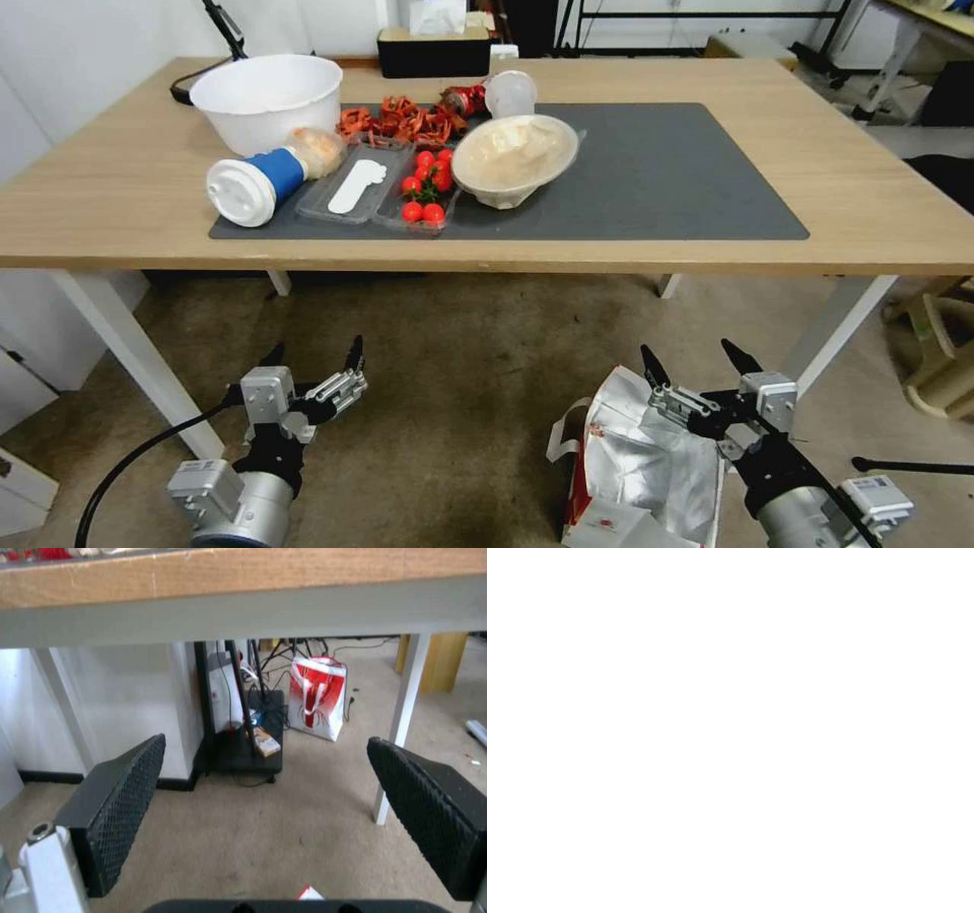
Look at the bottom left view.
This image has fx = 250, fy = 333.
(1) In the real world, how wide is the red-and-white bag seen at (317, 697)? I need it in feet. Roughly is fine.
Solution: I'd say 1 ft.
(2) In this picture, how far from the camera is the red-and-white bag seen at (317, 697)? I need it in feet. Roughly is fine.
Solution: Approximately 4 ft.
